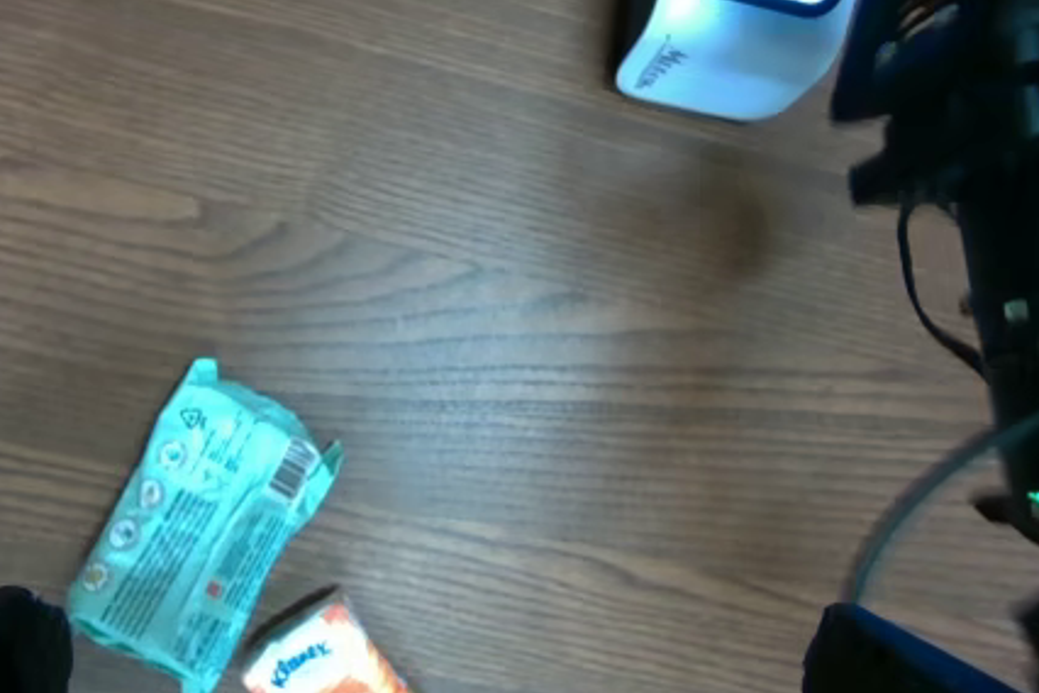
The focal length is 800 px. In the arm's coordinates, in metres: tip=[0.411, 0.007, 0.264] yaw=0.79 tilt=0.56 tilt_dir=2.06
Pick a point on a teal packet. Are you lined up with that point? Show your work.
Teal packet: at (189, 535)
Going straight down, the gripper lands at: (319, 479)
Error right in the picture: about -0.053 m
Error up in the picture: about -0.023 m
Picture right, in the arm's axes = (cos(yaw), sin(yaw)) = (cos(0.79), sin(0.79)) = (0.704, 0.710)
Picture up, in the arm's axes = (-sin(yaw), cos(yaw)) = (-0.710, 0.704)
Move = error right * picture right + error up * picture up = -0.053 * (0.704, 0.710) + (-0.023) * (-0.710, 0.704) = (-0.021, -0.054) m
Goal = tip + move = (0.411, 0.007) + (-0.021, -0.054) = (0.390, -0.047) m
Length of the move = sqrt((-0.021)^2 + (-0.054)^2) = 0.058 m
Lined up (within 0.02 m)? 0.058 >= 0.02, so no
